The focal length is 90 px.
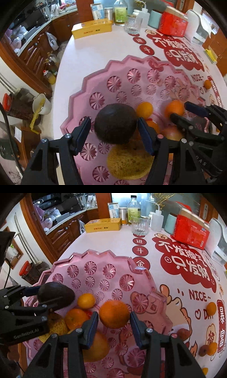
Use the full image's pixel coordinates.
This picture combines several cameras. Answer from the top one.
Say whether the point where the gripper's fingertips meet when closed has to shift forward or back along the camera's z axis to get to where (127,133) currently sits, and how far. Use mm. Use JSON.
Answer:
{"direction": "back", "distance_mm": 28}

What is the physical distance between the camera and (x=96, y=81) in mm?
140

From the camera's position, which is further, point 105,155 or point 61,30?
point 61,30

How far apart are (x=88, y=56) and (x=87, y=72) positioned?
0.07 m

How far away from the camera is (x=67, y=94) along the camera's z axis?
0.20m

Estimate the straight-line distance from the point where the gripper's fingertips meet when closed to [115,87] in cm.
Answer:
5.8

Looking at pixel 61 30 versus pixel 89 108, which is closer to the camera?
pixel 89 108

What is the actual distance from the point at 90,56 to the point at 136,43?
0.590 ft

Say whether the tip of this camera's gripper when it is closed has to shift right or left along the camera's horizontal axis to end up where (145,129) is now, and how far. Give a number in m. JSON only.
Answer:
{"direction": "right", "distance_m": 0.036}

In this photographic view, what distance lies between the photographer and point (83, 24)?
0.950ft

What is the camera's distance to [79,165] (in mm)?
87

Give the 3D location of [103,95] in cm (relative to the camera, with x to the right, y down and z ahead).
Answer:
(-1.6, -0.3, 14.9)

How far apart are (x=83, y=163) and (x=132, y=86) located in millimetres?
159

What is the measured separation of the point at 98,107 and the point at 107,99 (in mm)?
21

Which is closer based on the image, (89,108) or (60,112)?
(89,108)

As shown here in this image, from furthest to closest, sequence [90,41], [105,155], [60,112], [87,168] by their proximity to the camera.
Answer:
[90,41]
[60,112]
[105,155]
[87,168]

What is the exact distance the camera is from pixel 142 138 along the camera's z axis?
0.09 meters

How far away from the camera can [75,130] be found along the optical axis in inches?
3.25

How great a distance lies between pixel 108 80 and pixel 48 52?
56.33 inches

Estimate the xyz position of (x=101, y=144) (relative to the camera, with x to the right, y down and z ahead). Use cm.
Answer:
(-2.0, 7.9, 12.8)

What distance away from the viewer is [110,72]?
147 millimetres

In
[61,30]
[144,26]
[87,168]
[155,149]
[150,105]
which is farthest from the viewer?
[61,30]

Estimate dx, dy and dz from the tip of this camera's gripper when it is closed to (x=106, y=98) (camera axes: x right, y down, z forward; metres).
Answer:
(-0.011, -0.032, 0.021)

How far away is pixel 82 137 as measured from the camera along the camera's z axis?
0.08m

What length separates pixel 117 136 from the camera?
0.10m

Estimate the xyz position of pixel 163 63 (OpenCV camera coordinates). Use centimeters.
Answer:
(10.2, -6.6, 14.7)

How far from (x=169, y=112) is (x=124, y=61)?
0.402 feet
